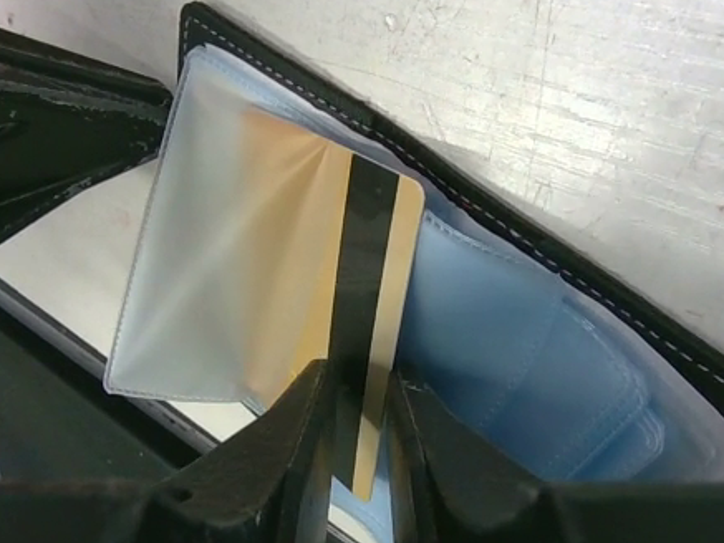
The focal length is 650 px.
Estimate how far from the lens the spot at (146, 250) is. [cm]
17.3 cm
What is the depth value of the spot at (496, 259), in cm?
11.9 cm
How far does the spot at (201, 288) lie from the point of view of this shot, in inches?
6.9 in
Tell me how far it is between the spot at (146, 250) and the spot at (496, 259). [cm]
9.8 cm
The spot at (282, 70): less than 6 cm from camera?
nope
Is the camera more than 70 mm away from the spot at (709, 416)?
yep
